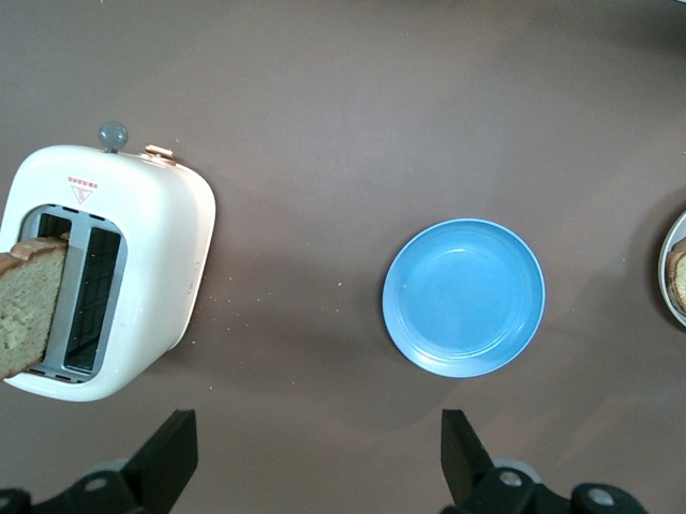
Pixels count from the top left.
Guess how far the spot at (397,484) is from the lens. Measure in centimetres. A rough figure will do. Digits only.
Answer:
57
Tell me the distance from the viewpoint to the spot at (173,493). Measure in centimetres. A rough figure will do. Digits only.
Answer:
13
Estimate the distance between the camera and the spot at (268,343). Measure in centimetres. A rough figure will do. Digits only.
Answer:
53
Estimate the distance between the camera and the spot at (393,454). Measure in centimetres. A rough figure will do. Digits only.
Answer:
56
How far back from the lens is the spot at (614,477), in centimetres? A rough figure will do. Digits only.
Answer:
58
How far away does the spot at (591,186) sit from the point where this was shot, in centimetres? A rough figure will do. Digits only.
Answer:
51
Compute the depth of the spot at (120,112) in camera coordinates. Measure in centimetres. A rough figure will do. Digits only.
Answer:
48
